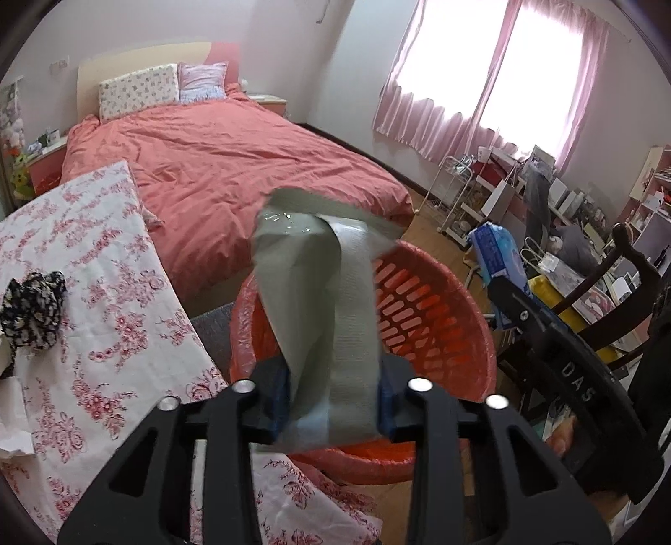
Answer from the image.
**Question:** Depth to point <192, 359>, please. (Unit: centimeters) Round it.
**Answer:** 16 centimeters

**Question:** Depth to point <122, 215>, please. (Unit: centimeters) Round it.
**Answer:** 23 centimeters

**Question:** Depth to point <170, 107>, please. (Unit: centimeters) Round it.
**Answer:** 136 centimeters

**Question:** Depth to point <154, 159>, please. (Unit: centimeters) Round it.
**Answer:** 82 centimeters

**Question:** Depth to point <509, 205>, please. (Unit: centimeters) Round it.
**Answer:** 142 centimeters

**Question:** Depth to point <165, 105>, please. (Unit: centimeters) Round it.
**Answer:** 135 centimeters

